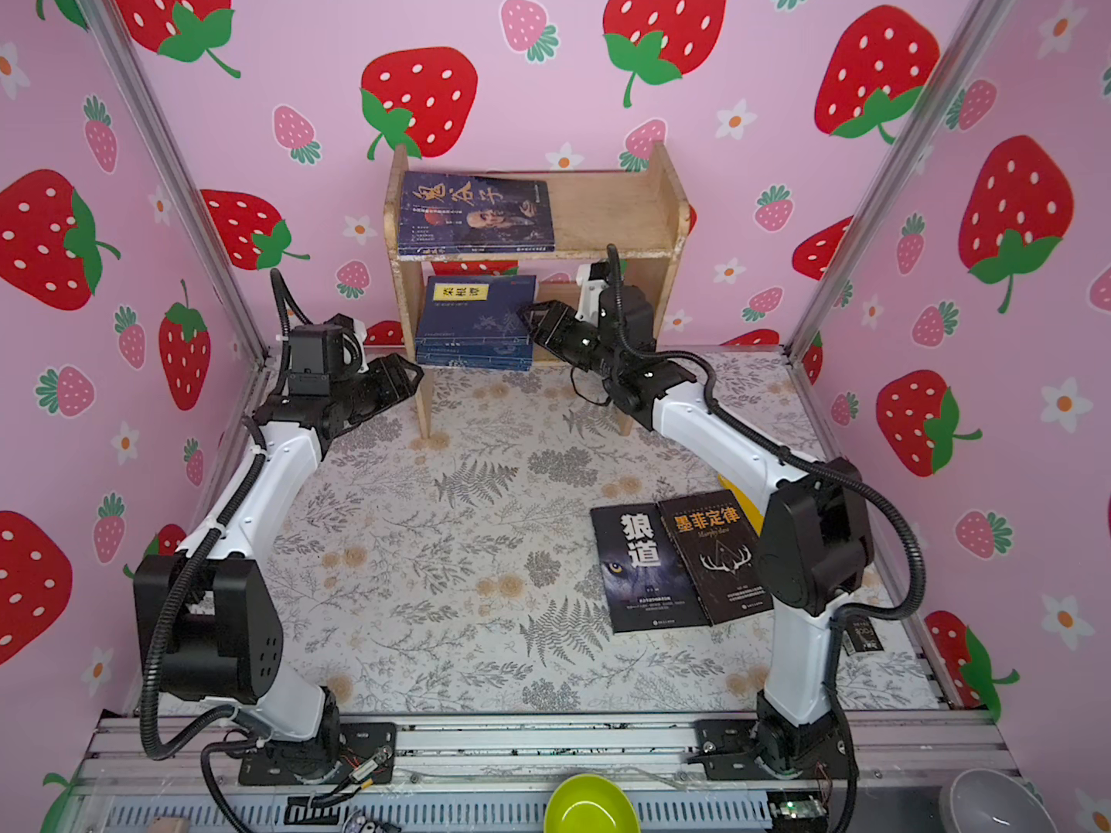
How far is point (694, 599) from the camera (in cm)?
87.2
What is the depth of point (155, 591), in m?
0.442
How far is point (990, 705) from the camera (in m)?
0.785
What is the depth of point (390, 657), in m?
0.839
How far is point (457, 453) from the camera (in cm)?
107.7
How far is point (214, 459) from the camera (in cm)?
111.1
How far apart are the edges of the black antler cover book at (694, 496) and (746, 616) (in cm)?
20.0
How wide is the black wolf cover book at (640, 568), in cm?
13.4
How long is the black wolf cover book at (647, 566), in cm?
20.5
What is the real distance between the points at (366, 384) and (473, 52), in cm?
52.3
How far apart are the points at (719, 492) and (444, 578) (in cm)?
50.8
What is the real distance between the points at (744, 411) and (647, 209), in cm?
51.8
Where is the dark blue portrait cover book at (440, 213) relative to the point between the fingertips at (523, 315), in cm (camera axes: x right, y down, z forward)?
-12.0, -13.0, -7.7
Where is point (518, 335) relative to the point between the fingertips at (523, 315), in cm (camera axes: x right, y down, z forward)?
-0.8, 3.1, -0.4
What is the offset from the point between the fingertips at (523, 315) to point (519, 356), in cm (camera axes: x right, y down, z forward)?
-0.5, 6.0, 3.0
